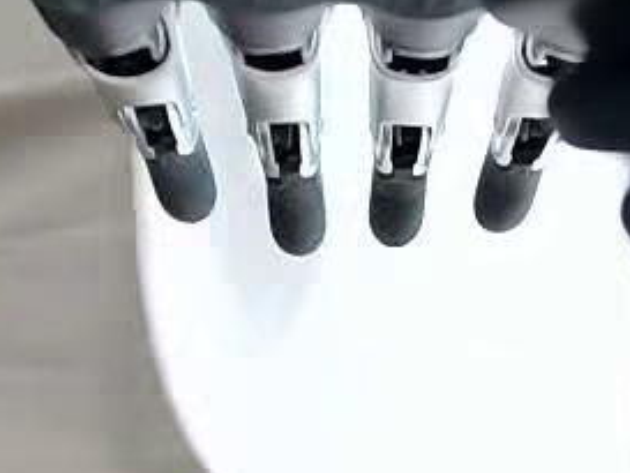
Range to the spot at (407,51)? Report lengths in inches.
=> 5 inches
Tell me which of the spot at (416,17) and the spot at (506,84) sits nearer to the lens.
=> the spot at (416,17)
How far do you reckon the spot at (289,5) is from the spot at (241,388)? Report lengths in inches.
=> 6 inches
Based on this photo, what's the distance between the spot at (301,356) and the spot at (407,51)? Report lengths in inches.
=> 5 inches
Tell me how much more distant the spot at (241,388) is than the spot at (79,19). Report lengths in inches.
=> 5 inches
the spot at (301,356) vs the spot at (289,5), which is further away
=> the spot at (301,356)
